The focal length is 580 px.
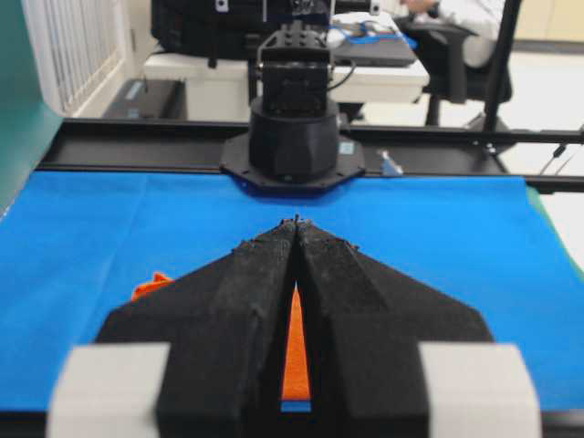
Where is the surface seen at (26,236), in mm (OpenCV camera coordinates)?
(-311, 26, 704)

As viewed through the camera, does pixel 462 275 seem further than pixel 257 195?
No

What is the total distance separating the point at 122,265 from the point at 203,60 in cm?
95.2

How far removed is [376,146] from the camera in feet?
3.084

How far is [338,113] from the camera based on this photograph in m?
0.806

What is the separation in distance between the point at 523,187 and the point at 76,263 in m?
0.588

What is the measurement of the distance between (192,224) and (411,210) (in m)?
0.283

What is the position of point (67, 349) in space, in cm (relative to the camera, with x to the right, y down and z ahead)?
(-20.1, 12.5, 54.2)

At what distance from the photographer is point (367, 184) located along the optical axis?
81.5 cm

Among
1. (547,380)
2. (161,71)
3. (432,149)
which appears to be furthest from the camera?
(161,71)

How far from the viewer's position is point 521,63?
3.619 m

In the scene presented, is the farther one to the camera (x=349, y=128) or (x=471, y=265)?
(x=349, y=128)

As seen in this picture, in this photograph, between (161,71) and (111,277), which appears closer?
(111,277)

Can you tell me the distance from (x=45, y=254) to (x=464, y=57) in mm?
1428

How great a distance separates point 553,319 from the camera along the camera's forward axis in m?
0.577

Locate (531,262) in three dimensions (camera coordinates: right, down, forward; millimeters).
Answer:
(285, 53, 660)

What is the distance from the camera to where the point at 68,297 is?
1.984 feet

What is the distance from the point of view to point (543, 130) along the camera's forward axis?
963 mm

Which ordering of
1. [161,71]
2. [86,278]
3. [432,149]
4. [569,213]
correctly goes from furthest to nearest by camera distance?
[161,71], [432,149], [569,213], [86,278]

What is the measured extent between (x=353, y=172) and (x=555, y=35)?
3.847m

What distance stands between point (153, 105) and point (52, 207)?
0.622 meters

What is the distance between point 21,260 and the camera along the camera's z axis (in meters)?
0.662

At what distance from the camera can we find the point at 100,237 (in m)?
0.703
